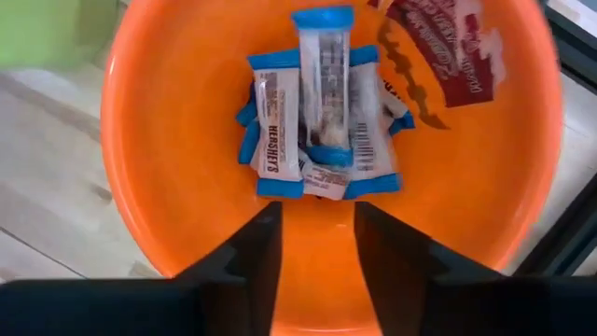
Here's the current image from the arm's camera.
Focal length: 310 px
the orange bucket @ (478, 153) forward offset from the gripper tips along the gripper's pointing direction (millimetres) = 37
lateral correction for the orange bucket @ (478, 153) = right
